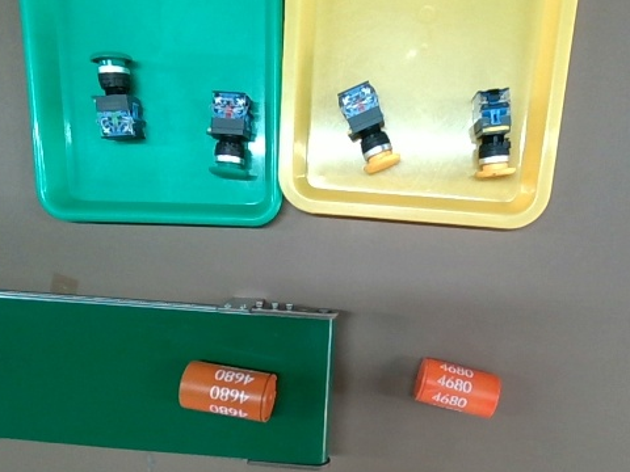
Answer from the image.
the orange cylinder at <217, 388> width, estimated	4.6 cm
real distance the yellow tray at <427, 47> to the orange cylinder at <217, 388>	38.6 cm
the orange cylinder at <217, 388> size along longest axis	9.1 cm
distance from camera to the orange cylinder at <217, 388>	47.7 cm
